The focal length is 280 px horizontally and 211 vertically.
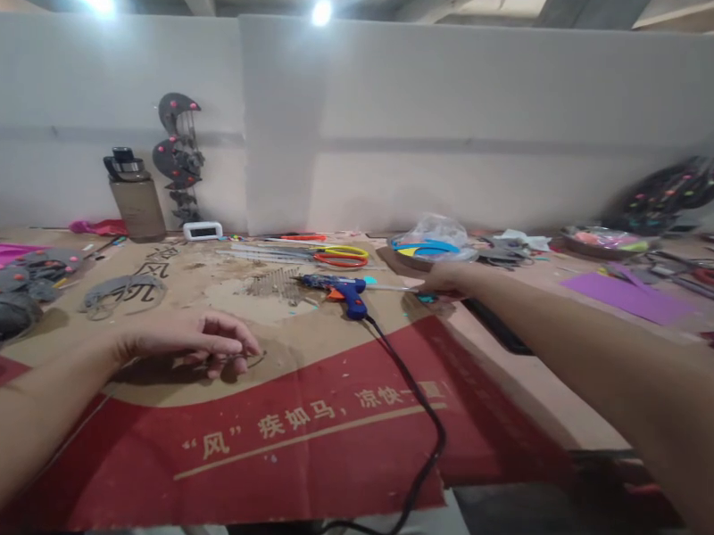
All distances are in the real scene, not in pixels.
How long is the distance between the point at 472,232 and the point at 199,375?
824mm

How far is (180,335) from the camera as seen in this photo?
23.6 cm

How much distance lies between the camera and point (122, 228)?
1.740 ft

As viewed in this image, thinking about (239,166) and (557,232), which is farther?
(557,232)

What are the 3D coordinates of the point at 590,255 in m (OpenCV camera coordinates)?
(0.510, -0.043, 0.832)

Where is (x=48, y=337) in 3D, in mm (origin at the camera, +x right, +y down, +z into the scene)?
(-375, 119, 263)

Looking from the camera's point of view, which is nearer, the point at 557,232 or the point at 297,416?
the point at 297,416

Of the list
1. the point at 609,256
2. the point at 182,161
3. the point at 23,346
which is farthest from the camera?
the point at 609,256

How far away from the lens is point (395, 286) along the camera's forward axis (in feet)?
1.716

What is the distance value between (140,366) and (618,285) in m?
0.831

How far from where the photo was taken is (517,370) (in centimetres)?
41.1

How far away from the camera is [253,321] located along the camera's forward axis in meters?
0.371

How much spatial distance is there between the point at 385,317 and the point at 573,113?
67.1 cm

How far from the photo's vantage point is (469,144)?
0.670m

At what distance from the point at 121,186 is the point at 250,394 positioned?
0.551 m

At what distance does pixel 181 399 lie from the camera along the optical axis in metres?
0.246

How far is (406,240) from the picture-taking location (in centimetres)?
65.8

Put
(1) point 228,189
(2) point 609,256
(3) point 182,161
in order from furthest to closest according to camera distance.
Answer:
1. (2) point 609,256
2. (1) point 228,189
3. (3) point 182,161

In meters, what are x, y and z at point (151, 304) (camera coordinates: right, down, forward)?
(-0.298, 0.075, 0.354)

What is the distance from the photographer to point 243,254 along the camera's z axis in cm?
54.0

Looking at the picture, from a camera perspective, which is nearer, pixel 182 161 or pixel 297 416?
pixel 297 416

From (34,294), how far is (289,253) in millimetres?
436

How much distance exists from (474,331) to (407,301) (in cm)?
9.8
